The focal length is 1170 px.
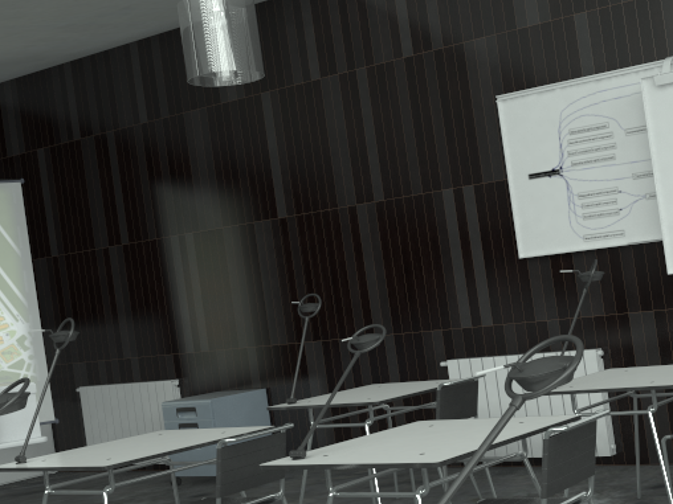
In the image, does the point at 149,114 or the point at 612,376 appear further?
the point at 149,114

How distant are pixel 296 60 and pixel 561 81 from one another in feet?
6.72

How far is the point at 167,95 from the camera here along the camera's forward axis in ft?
29.1

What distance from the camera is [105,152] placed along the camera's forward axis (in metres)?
9.31

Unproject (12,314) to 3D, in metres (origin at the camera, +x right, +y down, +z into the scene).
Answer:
(-2.32, 0.45, 8.76)

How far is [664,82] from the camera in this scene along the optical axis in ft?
20.2

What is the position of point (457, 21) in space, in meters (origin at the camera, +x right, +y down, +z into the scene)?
(0.75, -1.43, 7.26)

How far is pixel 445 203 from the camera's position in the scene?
24.1ft

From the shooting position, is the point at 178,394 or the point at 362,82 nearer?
the point at 362,82

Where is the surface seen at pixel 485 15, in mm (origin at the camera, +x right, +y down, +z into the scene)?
(908, -1445, 7135)

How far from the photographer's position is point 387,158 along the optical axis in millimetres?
7621

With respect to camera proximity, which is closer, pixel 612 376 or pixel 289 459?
pixel 289 459

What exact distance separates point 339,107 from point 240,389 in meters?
2.19

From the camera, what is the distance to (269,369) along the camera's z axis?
836cm

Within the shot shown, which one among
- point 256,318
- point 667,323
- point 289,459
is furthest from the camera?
point 256,318

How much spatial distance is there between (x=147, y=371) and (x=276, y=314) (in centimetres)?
141

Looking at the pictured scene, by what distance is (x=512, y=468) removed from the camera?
7075 mm

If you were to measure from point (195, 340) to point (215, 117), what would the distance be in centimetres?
165

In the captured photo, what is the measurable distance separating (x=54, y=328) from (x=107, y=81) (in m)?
2.08

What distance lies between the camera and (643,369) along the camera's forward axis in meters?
5.45

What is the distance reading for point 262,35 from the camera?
27.1 feet

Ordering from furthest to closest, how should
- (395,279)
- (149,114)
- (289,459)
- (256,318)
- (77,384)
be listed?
(77,384) → (149,114) → (256,318) → (395,279) → (289,459)

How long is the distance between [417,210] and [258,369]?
70.6 inches
